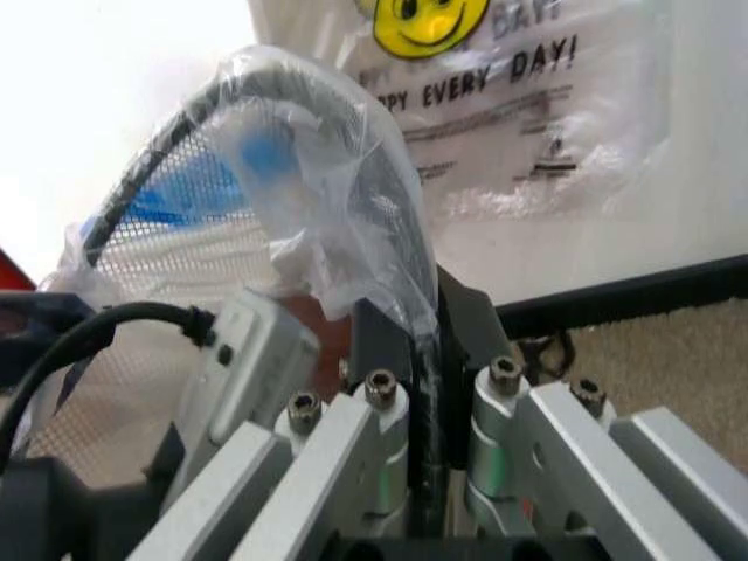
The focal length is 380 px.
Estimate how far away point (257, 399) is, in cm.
13.5
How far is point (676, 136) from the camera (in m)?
0.367
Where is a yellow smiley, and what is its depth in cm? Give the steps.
Position in the image: (411, 28)
Opposite edges: (374, 29), (473, 29)
Size in the image = 473 - 374 = 99 px
Actual size ≈ 9.0 cm
Depth = focal length * actual size / size in the image = 380 * 9.0 / 99 = 34.5 cm
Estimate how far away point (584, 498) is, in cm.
6.3
